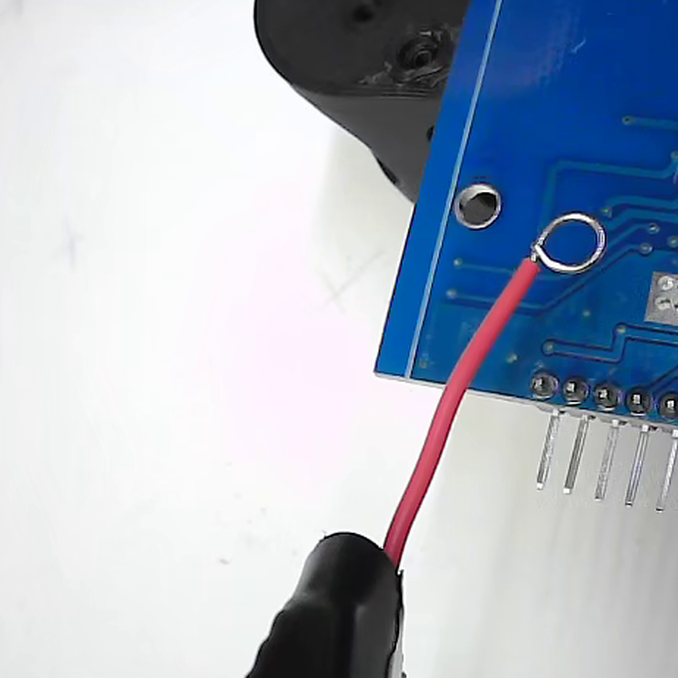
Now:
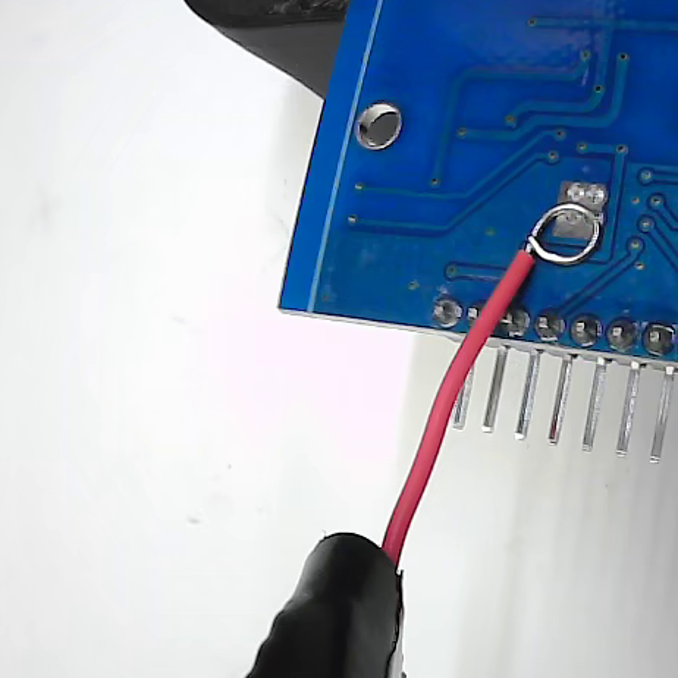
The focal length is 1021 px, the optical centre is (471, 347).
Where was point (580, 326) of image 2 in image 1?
[670, 404]
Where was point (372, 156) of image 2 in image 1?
[470, 234]
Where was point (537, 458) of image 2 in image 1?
[578, 517]
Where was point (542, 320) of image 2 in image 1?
[635, 397]
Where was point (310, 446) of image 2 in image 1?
[347, 500]
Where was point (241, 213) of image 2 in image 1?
[281, 270]
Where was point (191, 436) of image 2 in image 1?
[224, 484]
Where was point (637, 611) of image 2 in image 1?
[662, 662]
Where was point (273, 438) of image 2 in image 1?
[310, 490]
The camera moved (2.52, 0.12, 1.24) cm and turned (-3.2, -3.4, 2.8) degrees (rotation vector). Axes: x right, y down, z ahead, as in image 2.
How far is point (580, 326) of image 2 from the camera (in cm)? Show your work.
Same point in image 1: (670, 404)
Lens distortion: small
With the camera's turn undone = (670, 404) rotated by (3.2, 3.4, -2.8) degrees = (735, 336)
Shift in x = 735 - 580 = 155 px
Pixels from centre = 735 - 471 = 264 px
Depth = (focal length × move right - pixels from centre × move ahead) / shift = (1021 × 2.52 - 264 × 1.24) / 155 = (2572.92 - 327.36) / 155 = 2245.56 / 155 = 14.5 cm
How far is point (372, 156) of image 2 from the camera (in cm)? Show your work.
Same point in image 1: (470, 234)
Lens distortion: small
With the camera's turn undone = (470, 234) rotated by (3.2, 3.4, -2.8) degrees = (524, 174)
Shift in x = 524 - 372 = 152 px
Pixels from centre = 524 - 471 = 53 px
Depth = (focal length × move right - pixels from centre × move ahead) / shift = (1021 × 2.52 - 53 × 1.24) / 152 = (2572.92 - 65.72) / 152 = 2507.2 / 152 = 16.5 cm
